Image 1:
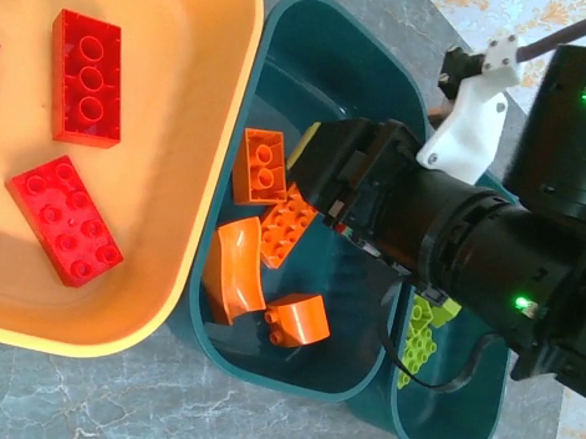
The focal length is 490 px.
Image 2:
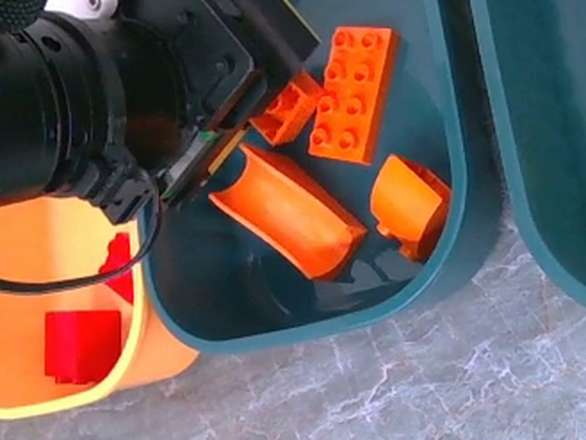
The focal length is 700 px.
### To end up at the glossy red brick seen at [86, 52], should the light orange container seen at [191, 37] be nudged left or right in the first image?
left

